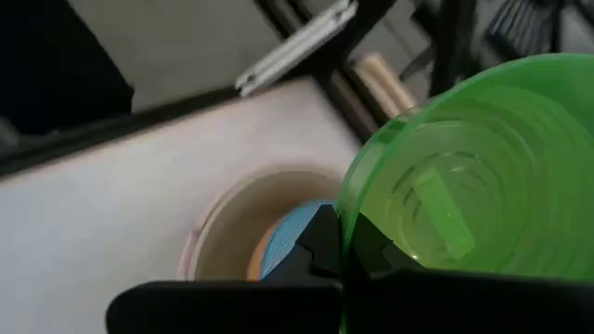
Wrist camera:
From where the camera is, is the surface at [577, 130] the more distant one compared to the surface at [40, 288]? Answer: no
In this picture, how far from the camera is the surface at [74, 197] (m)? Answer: 0.231 metres
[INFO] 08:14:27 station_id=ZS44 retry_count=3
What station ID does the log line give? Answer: ZS44
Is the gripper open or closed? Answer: The gripper looks closed, with its dark fingers together at the bottom of the view.
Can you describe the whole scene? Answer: A dark gripper comes in from the bottom of the view, with a large translucent green container on the right that has a light green piece visible in it. Behind it, a pale round container with a blue item inside sits on a white surface. The background is blurry, with dark bars and a grey floor.
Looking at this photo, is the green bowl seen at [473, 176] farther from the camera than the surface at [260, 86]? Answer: no
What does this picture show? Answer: A dark gripper is at a translucent green container, with a pale round container holding something blue on a white surface below.
